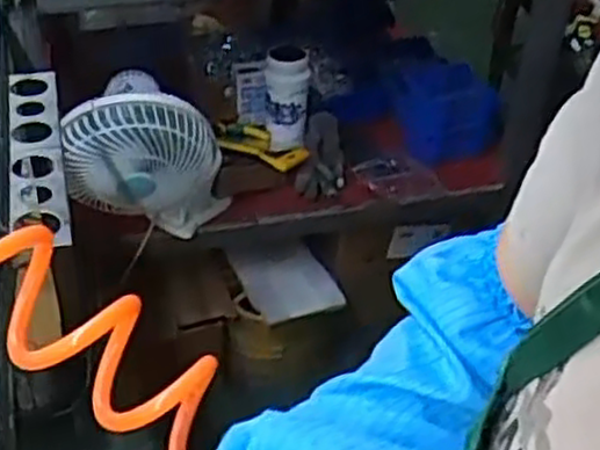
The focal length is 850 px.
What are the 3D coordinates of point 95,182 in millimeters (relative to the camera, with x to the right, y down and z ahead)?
(-253, -52, 1043)

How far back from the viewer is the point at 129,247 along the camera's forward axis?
121.1 cm

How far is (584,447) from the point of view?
10.64 inches

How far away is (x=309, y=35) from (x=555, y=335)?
1.397 m

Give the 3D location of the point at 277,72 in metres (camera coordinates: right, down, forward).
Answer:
(-0.034, -0.233, 1.293)

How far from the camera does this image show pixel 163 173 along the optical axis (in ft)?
3.492

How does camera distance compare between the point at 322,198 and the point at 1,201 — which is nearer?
the point at 1,201

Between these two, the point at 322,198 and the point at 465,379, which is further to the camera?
the point at 322,198

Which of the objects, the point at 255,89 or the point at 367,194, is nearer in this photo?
the point at 367,194

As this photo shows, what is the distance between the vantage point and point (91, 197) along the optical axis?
1074 mm

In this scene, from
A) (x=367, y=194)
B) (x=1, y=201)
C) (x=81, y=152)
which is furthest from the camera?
(x=367, y=194)

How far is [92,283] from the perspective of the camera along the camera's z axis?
1.204 metres

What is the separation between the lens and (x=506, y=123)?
50.64 inches

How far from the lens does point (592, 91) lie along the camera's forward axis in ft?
1.138

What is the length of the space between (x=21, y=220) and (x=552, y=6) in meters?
0.811

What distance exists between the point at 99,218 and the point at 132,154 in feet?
0.494

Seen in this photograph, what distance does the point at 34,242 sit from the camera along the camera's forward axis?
1.204 ft

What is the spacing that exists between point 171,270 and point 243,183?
0.170 metres

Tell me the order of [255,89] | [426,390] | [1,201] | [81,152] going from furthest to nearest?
[255,89], [81,152], [1,201], [426,390]

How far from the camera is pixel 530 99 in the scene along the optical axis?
4.164 feet

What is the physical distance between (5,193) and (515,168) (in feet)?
2.768

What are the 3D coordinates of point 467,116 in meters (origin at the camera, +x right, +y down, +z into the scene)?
(0.261, -0.170, 1.345)

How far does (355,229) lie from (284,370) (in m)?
0.274
